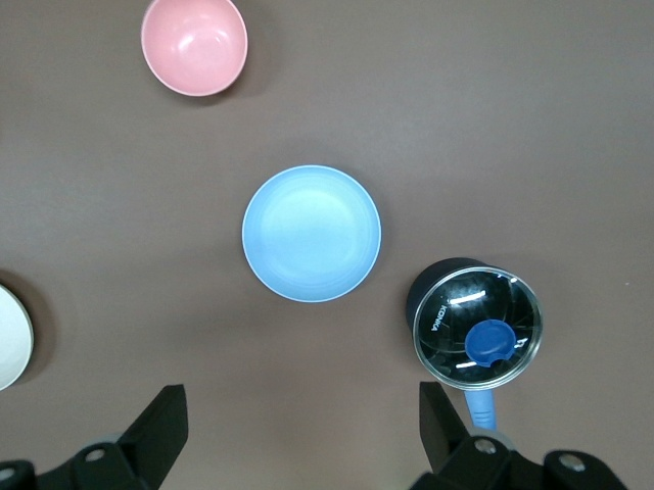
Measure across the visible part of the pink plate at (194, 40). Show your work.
Actual size ≈ 13.3 cm
Opposite edges: (142, 47), (246, 47)
Size in pixels = 246 − 142 = 104 px
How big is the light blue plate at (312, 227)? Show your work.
Actual size ≈ 19.8 cm
Opposite edges: (242, 233), (380, 233)
Size in pixels = 380 − 242 = 138 px
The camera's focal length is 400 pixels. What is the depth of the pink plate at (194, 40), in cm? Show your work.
Distance = focal length × actual size ÷ size in pixels = 400 × 13.3 ÷ 104 = 51.2 cm
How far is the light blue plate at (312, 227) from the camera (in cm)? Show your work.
Distance = focal length × actual size ÷ size in pixels = 400 × 19.8 ÷ 138 = 57.4 cm
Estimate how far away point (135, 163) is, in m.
0.576
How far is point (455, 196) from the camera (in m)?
0.576
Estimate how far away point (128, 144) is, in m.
0.572
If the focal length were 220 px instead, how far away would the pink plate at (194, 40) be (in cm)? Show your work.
Distance = focal length × actual size ÷ size in pixels = 220 × 13.3 ÷ 104 = 28.1 cm
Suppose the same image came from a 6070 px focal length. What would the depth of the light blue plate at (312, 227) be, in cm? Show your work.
Distance = focal length × actual size ÷ size in pixels = 6070 × 19.8 ÷ 138 = 870.9 cm
